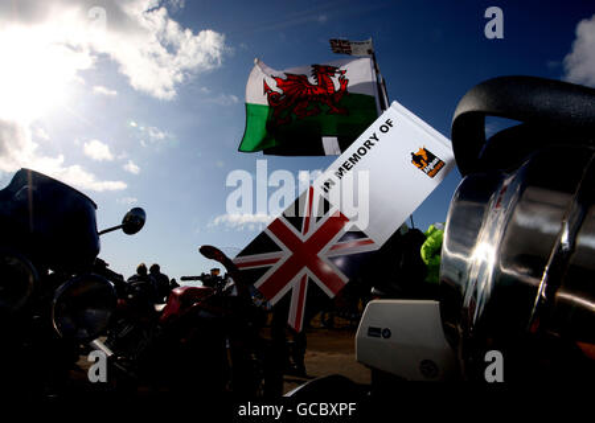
<question>I want to know how far the flag pole at (x=382, y=95) is from the camera. Reply in plain English.</question>
<answer>From the viewpoint of this photo, the flag pole at (x=382, y=95) is 2.78 m away.</answer>
